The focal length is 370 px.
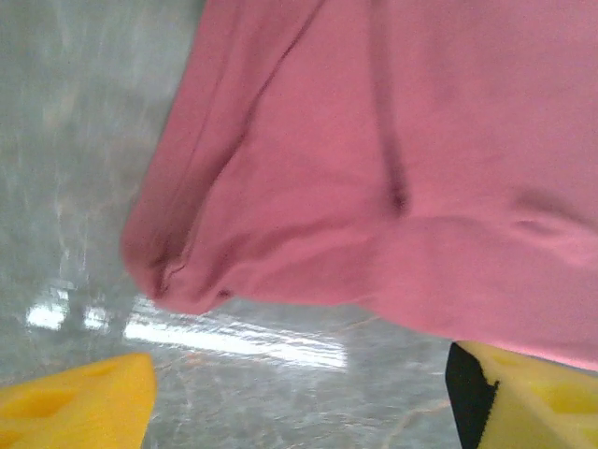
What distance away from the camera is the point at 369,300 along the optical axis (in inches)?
9.19

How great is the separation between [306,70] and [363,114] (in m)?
0.039

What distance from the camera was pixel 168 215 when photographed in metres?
0.186

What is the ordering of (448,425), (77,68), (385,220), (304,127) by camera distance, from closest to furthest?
1. (77,68)
2. (304,127)
3. (385,220)
4. (448,425)

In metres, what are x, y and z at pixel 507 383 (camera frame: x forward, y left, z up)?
(0.067, -0.039, -0.029)

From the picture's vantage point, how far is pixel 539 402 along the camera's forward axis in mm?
63

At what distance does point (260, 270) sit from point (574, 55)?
0.780 ft

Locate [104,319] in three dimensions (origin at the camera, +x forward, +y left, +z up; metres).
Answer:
(0.190, 0.099, -0.049)

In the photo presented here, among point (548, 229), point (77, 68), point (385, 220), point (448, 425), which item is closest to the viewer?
point (77, 68)

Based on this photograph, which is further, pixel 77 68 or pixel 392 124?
pixel 392 124

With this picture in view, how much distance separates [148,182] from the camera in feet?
0.590

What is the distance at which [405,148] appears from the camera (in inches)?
8.41

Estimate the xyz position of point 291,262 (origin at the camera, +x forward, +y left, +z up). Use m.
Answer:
(0.211, 0.002, -0.021)

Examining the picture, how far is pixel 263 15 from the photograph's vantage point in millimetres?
175

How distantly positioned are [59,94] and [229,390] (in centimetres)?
18.1

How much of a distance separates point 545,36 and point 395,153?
119 millimetres

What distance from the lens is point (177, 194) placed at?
0.185m

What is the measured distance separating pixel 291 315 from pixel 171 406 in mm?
87

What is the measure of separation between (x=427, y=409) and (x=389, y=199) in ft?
0.550

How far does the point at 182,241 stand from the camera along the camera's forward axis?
0.192 metres

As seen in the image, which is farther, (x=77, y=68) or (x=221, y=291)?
(x=221, y=291)

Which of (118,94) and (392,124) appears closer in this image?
(118,94)

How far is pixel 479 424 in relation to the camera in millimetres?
75
